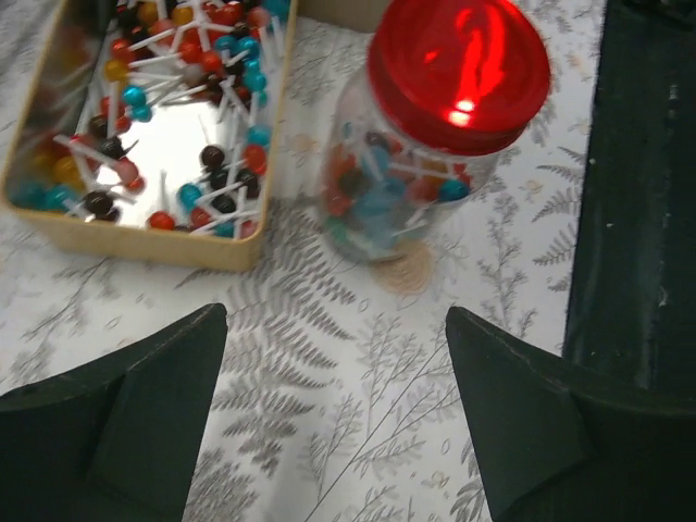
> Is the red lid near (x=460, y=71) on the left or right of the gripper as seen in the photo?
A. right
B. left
A.
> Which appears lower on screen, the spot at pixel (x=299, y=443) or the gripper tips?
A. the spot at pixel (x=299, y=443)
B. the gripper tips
A.
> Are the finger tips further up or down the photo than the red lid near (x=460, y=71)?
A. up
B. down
B.
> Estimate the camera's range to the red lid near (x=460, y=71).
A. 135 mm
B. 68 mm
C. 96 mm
A.
